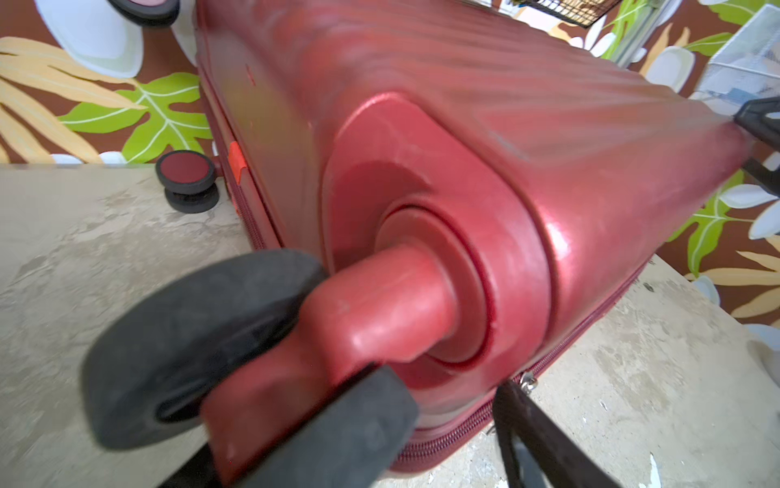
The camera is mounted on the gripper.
Query: From the tips of the fingers, how far forward along the approach axis is the wheel @ (191, 204)?
Result: Close to 9.8 in.
Query: Is the tool tip left of the wheel @ (191, 204)?
Result: no
